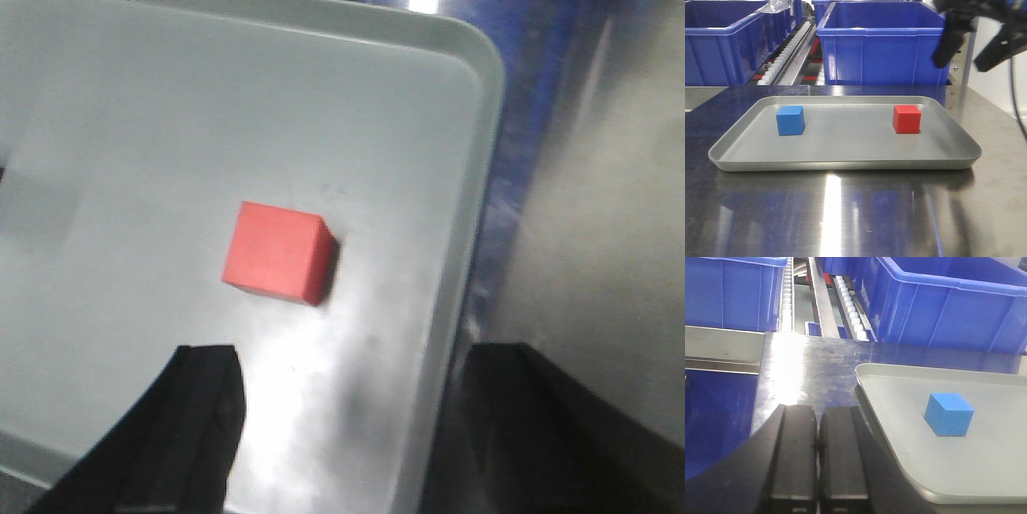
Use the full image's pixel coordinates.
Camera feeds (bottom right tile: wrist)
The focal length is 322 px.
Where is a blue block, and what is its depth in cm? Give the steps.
Position in the image: (949, 413)
Opposite edges: (948, 436), (950, 393)
Apparent size = sqrt((950 - 948)^2 + (436 - 393)^2) = 43 px
Physical size: about 4.8 cm
Depth = focal length * physical size / apparent size = 322 * 4.8 / 43 = 35.9 cm
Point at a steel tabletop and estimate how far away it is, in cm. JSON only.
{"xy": [805, 371], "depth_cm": 46.5}
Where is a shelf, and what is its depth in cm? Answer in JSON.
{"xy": [687, 342], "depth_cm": 58.9}
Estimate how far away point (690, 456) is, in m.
1.216
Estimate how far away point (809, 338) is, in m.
0.579
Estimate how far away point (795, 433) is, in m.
0.098
